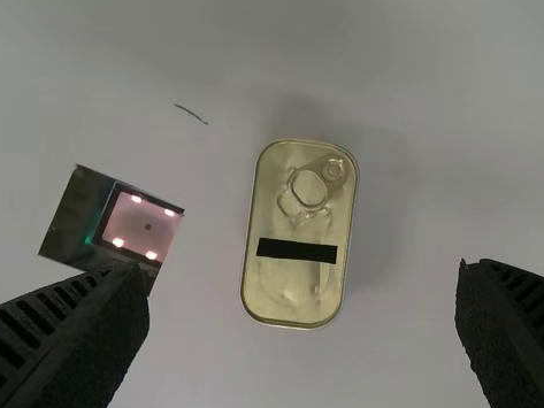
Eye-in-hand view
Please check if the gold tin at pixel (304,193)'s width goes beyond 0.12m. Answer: No
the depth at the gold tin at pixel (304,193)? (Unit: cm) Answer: 24.2cm from the camera.
